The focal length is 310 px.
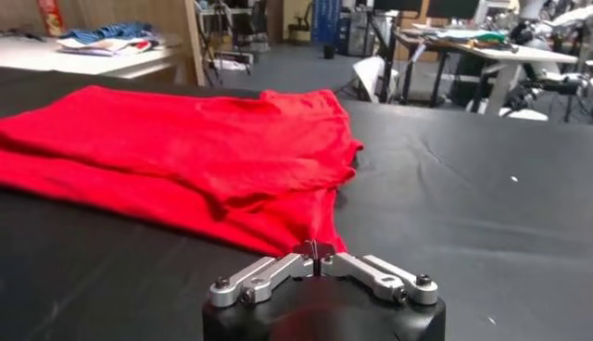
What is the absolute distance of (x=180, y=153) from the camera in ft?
1.179

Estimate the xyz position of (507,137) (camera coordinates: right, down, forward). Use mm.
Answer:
(315, -57, 457)

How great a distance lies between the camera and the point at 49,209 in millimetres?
278

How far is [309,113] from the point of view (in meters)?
0.505

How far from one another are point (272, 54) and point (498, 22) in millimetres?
3913

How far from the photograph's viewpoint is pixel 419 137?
17.59 inches

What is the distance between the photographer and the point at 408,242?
0.840ft

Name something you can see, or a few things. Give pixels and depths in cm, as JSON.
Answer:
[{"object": "T-shirt", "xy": [186, 149], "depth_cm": 37.1}]

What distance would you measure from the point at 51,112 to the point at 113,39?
2.048 feet

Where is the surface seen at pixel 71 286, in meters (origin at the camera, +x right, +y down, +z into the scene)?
(-0.157, 0.077, 0.209)

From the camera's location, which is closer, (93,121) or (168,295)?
(168,295)

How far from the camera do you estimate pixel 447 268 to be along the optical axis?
23.1 cm

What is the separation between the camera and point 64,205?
286 mm

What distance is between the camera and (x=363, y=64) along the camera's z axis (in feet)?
9.877

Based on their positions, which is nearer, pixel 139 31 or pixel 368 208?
pixel 368 208

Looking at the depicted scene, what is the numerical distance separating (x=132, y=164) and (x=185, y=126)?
12.4 cm

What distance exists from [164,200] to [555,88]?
1.485 m

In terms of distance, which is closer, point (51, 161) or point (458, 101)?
point (51, 161)
